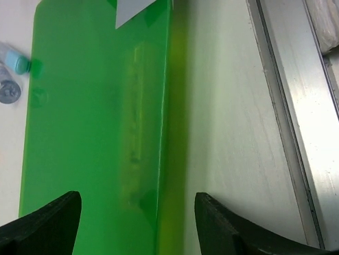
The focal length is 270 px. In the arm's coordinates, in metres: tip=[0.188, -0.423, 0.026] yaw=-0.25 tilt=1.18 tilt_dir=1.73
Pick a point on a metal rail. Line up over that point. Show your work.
Metal rail: at (298, 137)
Going straight down, the gripper lands at: (157, 198)
Error right in the image ≈ 0.077 m
Error up in the image ≈ 0.027 m
Image right, in the arm's axes = (cos(yaw), sin(yaw)) = (cos(-0.25), sin(-0.25)) = (0.969, -0.247)
Image up, in the arm's axes = (-sin(yaw), cos(yaw)) = (0.247, 0.969)
Move = error right * image right + error up * image up = 0.077 * (0.969, -0.247) + 0.027 * (0.247, 0.969) = (0.081, 0.007) m
Target = tip + move = (0.188, -0.423) + (0.081, 0.007) = (0.269, -0.416) m
Length of the move = sqrt(0.081^2 + 0.007^2) = 0.081 m
Already lined up (within 0.02 m)? 0.081 >= 0.02, so no
